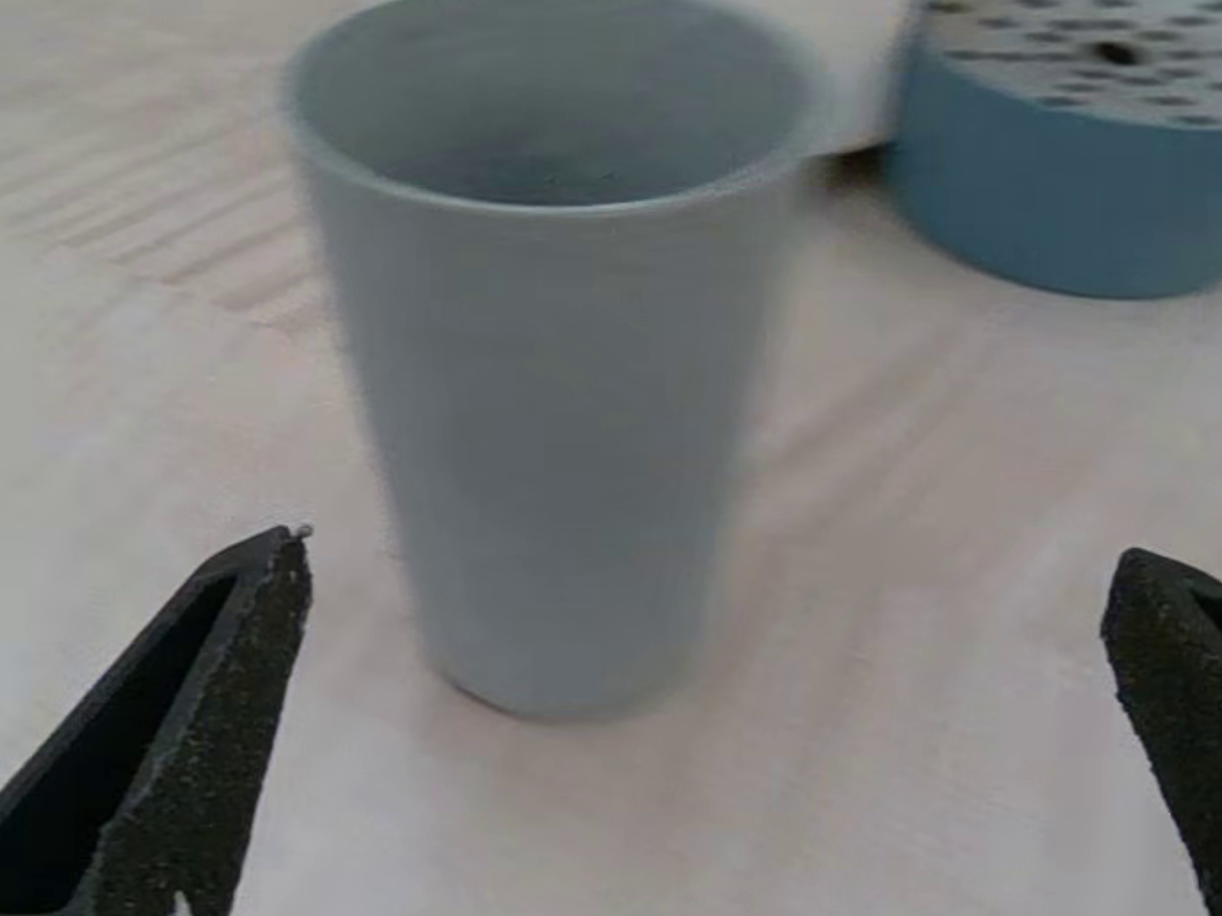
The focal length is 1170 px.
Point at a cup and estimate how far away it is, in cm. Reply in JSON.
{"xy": [550, 125], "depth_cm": 20.7}
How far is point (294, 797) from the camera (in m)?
0.225
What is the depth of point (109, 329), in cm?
34.0
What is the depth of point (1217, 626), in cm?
11.7
